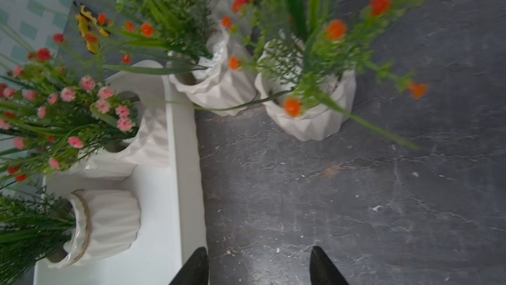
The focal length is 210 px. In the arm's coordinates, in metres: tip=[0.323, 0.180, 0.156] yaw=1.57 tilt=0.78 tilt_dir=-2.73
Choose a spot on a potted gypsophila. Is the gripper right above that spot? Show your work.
Potted gypsophila: at (310, 56)
Going straight down, the gripper lands at: (309, 228)
Error right in the image ≈ 0.026 m
Error up in the image ≈ 0.102 m
Image right, in the arm's axes = (cos(yaw), sin(yaw)) = (cos(1.57), sin(1.57)) = (0.001, 1.000)
Image up, in the arm's axes = (-sin(yaw), cos(yaw)) = (-1.000, 0.001)
Move = error right × image right + error up × image up = 0.026 × (0.001, 1.000) + 0.102 × (-1.000, 0.001) = (-0.102, 0.026) m
Target = tip + move = (0.323, 0.180) + (-0.102, 0.026) = (0.221, 0.206) m
Length of the move = √((-0.102)² + 0.026²) = 0.105 m
Lined up (within 0.02 m)? 0.105 ≥ 0.02, so no
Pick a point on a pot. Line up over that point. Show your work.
Pot: at (107, 211)
Going straight down, the gripper lands at: (309, 228)
Error right in the image ≈ -0.258 m
Error up in the image ≈ 0.011 m
Image right, in the arm's axes = (cos(yaw), sin(yaw)) = (cos(1.57), sin(1.57)) = (0.001, 1.000)
Image up, in the arm's axes = (-sin(yaw), cos(yaw)) = (-1.000, 0.001)
Move = error right × image right + error up × image up = -0.258 × (0.001, 1.000) + 0.011 × (-1.000, 0.001) = (-0.011, -0.258) m
Target = tip + move = (0.323, 0.180) + (-0.011, -0.258) = (0.312, -0.078) m
Length of the move = √((-0.011)² + (-0.258)²) = 0.258 m
Lined up already (within 0.02 m)? 0.258 ≥ 0.02, so no
